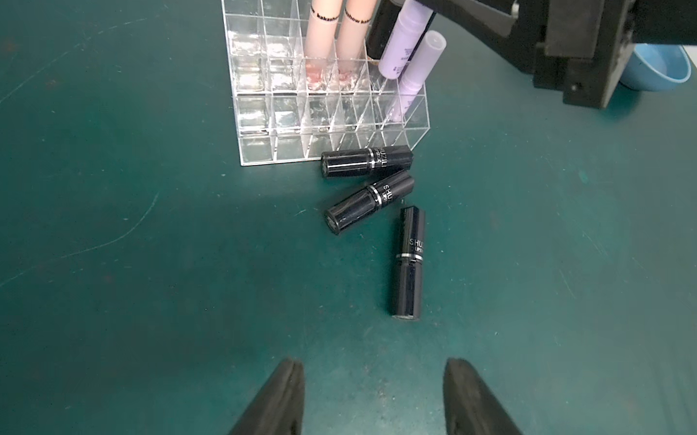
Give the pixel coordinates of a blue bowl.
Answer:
[655, 68]

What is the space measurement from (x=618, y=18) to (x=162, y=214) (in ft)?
0.81

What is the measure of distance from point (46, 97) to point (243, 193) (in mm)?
138

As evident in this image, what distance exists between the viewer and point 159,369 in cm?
19.7

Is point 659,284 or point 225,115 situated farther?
point 659,284

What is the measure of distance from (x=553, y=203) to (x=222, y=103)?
0.31 m

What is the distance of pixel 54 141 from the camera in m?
0.22

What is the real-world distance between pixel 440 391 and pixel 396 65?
0.686 ft

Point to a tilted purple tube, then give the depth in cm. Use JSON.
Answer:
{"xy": [401, 31], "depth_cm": 18.7}

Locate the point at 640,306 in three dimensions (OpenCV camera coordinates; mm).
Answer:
(281, 79, 296)

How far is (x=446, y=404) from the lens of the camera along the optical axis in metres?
0.09

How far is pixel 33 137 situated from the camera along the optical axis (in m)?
0.22

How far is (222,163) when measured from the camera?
0.794 feet

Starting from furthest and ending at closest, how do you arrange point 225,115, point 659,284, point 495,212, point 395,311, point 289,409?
point 659,284, point 495,212, point 225,115, point 395,311, point 289,409

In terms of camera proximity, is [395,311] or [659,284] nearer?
[395,311]

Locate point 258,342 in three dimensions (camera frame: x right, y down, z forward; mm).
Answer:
(-54, 71, 213)

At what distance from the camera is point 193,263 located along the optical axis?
218 millimetres

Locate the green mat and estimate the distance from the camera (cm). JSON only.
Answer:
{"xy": [117, 240], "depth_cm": 21.2}

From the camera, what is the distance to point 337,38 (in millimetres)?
218

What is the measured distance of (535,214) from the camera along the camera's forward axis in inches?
11.80
